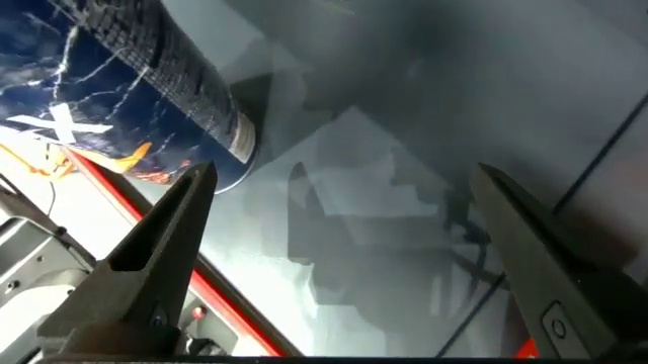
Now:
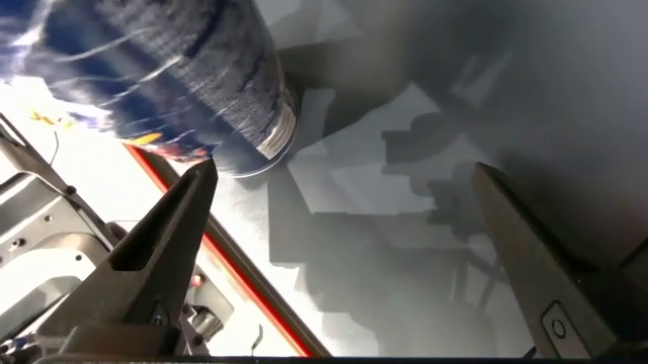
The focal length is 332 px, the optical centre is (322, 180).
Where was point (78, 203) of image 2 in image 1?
[68, 242]
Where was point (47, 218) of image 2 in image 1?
[39, 259]
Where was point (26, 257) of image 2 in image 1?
[21, 297]
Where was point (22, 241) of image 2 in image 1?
[17, 283]
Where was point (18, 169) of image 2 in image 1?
[10, 215]
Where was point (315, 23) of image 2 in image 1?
[260, 57]
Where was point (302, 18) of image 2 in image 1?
[249, 54]
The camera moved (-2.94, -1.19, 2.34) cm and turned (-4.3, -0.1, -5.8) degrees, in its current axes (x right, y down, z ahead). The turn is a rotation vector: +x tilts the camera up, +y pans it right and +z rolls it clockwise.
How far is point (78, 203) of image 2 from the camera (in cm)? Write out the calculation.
In image 1: (68, 242)
Lens distortion: small
With the camera's turn undone = (68, 242) rotated by (4.3, 0.1, 5.8) degrees = (67, 191)
Shift in y = 191 − 203 = -12 px
Pixels from centre = 191 − 180 = 11 px
Depth = (focal length × move down − pixels from centre × move ahead) / shift = (332 × (-1.19) − 11 × 2.34) / (-12) = (-395.08 − 25.74) / (-12) = -420.82 / (-12) = 35.1 cm
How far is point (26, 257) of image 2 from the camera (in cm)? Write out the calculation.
In image 1: (21, 297)
Lens distortion: small
With the camera's turn undone = (21, 297) rotated by (4.3, 0.1, 5.8) degrees = (19, 240)
Shift in y = 240 − 257 = -17 px
Pixels from centre = 240 − 180 = 60 px
Depth = (focal length × move down − pixels from centre × move ahead) / shift = (332 × (-1.19) − 60 × 2.34) / (-17) = (-395.08 − 140.4) / (-17) = -535.48 / (-17) = 31.5 cm
